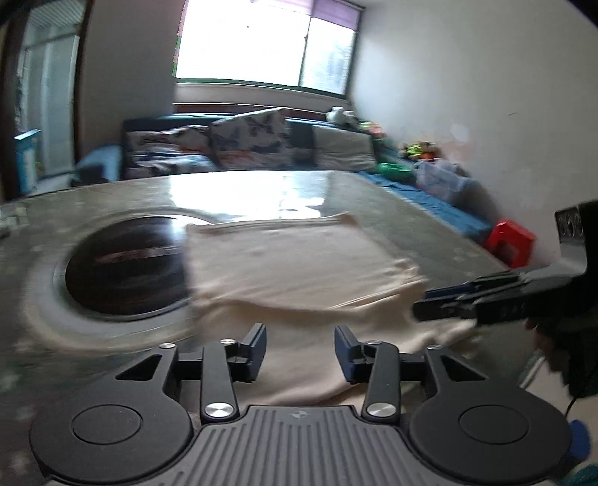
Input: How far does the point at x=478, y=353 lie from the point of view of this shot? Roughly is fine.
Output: 0.24 meters
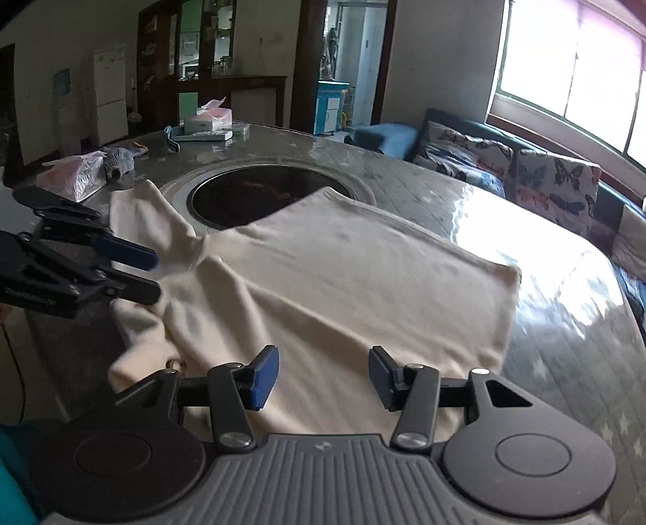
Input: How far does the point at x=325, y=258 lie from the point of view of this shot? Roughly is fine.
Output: 0.28 meters
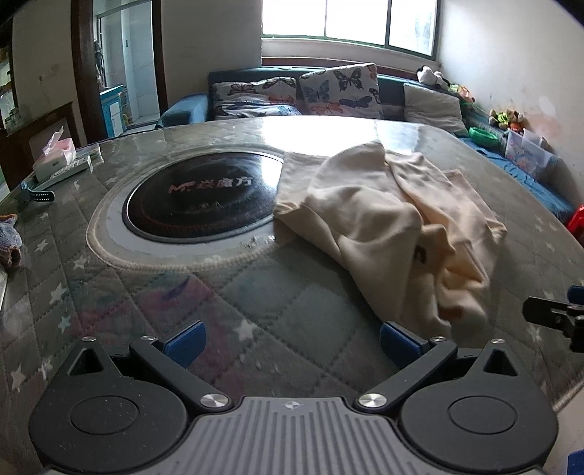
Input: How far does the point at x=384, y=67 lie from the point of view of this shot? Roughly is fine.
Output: 1.98 meters
